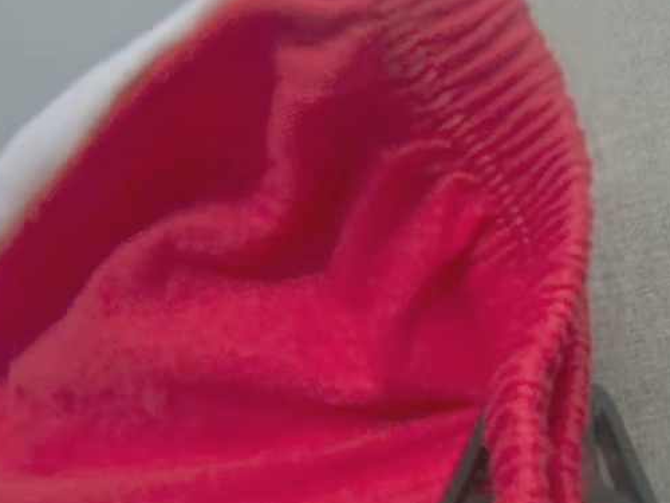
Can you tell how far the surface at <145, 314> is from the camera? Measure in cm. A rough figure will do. 16 centimeters
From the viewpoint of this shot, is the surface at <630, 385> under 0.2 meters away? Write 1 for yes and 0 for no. 1
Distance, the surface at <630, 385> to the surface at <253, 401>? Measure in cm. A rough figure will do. 8 centimeters
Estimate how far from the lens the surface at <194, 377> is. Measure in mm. 156 millimeters
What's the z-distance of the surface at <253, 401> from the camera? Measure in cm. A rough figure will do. 15 centimeters
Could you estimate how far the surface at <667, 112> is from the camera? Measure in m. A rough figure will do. 0.16 meters
